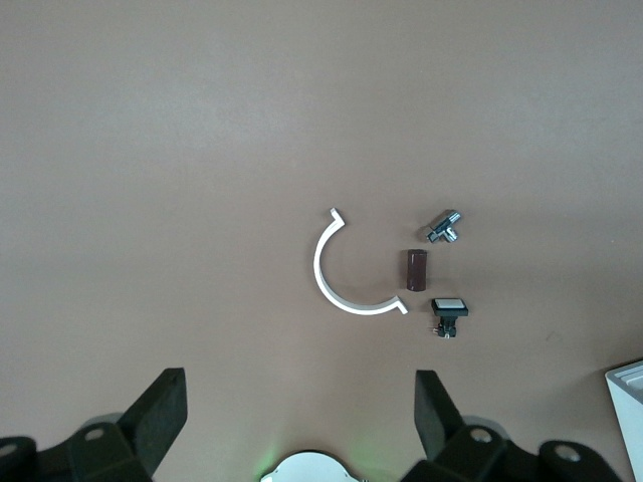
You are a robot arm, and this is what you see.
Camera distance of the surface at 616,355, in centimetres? About 63.9 centimetres.
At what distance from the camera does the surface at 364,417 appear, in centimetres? About 68.4 centimetres.
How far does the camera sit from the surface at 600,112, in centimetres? About 55.8 centimetres.
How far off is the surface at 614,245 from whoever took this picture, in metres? About 0.599 metres.
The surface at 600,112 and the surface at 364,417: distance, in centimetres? About 60.7 centimetres.
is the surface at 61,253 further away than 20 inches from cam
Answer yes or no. Yes.
